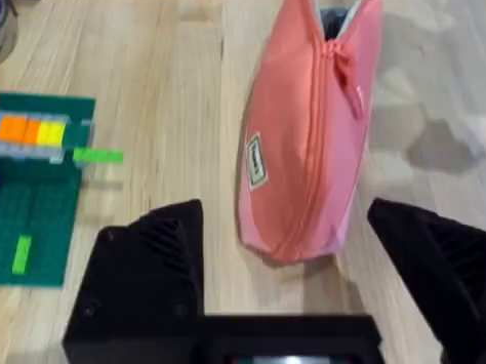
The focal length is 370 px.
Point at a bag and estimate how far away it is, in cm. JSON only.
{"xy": [309, 108], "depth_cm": 23.6}
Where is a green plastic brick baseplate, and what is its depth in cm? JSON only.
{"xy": [28, 208], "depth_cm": 27.8}
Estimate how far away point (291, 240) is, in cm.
24.0
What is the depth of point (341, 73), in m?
0.256
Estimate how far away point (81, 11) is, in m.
0.373
